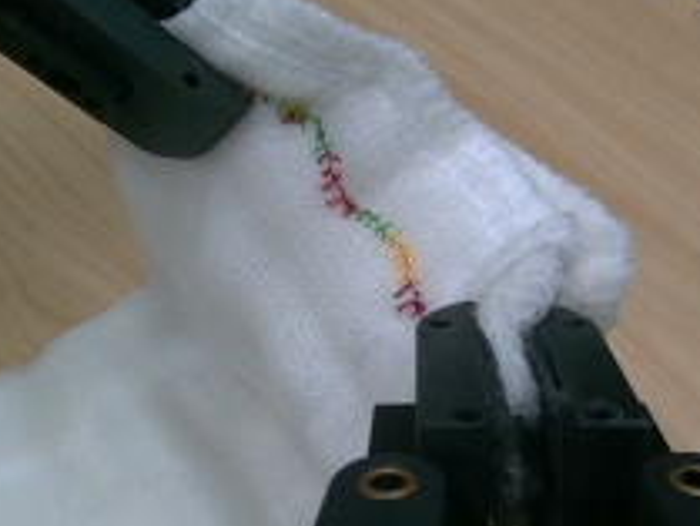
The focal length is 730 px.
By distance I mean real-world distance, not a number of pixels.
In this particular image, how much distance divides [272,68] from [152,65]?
2.6 centimetres

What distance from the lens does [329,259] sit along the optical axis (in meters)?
0.127

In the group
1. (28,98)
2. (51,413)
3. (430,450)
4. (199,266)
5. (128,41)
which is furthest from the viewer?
(28,98)

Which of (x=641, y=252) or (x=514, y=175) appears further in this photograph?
(x=641, y=252)

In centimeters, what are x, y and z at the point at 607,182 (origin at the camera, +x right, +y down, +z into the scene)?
(9.5, -3.0, 26.0)

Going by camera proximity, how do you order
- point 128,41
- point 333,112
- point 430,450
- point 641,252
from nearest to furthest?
point 430,450 → point 128,41 → point 333,112 → point 641,252

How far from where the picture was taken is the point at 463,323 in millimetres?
96

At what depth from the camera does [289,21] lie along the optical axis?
0.130 meters

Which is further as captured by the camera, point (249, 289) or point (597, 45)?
point (597, 45)

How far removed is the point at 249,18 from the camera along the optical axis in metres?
0.131

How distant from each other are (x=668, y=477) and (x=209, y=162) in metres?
0.102

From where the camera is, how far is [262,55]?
0.437 ft

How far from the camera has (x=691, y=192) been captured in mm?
257

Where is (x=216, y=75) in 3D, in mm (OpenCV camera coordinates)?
(-22, -31, 127)

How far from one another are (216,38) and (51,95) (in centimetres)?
17.8

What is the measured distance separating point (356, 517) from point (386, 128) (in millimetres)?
79

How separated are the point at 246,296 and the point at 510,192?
6.0cm

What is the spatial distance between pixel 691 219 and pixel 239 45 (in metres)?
0.184

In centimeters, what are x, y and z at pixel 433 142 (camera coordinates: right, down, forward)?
(1.4, -2.0, 12.4)

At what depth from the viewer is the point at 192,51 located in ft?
0.406

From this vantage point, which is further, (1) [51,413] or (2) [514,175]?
(1) [51,413]

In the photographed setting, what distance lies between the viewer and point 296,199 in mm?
131

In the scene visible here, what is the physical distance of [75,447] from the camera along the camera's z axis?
7.67 inches
